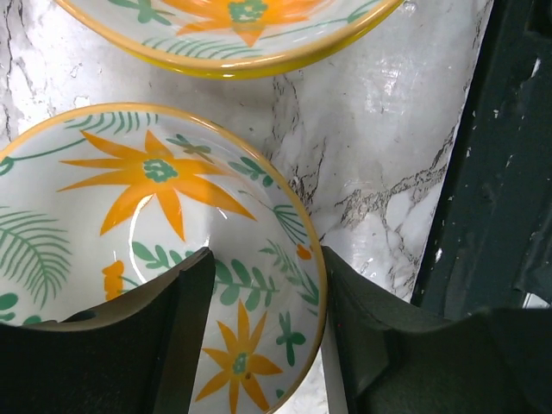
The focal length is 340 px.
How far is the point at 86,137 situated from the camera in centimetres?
10.4

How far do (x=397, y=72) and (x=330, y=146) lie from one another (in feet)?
0.131

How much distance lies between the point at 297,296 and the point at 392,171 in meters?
0.070

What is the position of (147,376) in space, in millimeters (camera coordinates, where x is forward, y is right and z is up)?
(73, -29, -36)

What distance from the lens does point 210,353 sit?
0.476 feet

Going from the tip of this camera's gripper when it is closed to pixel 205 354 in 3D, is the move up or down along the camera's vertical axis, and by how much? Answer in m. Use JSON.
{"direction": "down", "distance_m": 0.043}

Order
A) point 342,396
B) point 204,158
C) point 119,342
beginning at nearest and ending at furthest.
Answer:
1. point 119,342
2. point 342,396
3. point 204,158

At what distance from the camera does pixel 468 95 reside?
139 mm

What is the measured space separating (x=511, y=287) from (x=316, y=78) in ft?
0.437

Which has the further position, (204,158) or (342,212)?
(342,212)

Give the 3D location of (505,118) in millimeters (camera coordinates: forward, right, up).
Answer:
(140, 95, 39)

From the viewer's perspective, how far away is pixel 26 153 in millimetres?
101

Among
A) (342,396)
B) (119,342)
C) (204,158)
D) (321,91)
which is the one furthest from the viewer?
(321,91)

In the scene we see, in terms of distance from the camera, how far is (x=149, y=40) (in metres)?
0.081

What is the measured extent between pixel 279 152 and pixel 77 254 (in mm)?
96

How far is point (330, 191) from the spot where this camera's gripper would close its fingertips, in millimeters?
41

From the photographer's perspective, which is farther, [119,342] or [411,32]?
[411,32]

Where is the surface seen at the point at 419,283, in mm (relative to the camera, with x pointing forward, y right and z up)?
(161, 67, -34)

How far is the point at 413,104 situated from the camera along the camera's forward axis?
141mm

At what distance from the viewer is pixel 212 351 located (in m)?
0.145

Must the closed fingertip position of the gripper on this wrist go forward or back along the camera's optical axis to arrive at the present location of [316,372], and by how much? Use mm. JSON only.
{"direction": "forward", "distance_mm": 27}

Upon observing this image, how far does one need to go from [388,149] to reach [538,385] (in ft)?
0.413

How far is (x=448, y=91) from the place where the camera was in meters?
0.139

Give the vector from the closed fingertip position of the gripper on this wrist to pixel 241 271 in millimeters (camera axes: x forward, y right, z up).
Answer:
(1, -10, -8)

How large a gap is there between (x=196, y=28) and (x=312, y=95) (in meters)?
0.063

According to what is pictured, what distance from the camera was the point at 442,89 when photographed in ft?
0.456

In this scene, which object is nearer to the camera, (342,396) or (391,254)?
(342,396)
